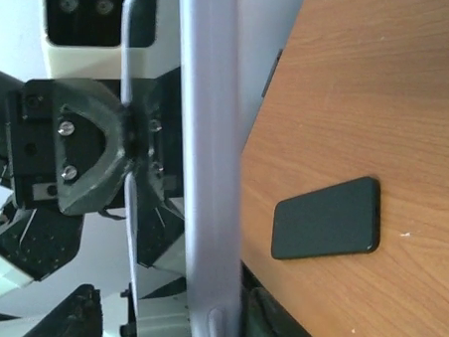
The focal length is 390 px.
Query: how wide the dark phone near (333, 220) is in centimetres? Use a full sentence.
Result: Width-wise, the dark phone near (333, 220) comes in at 7.1 centimeters.
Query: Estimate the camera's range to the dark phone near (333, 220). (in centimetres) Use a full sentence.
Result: The estimated depth of the dark phone near (333, 220) from the camera is 38.1 centimeters.
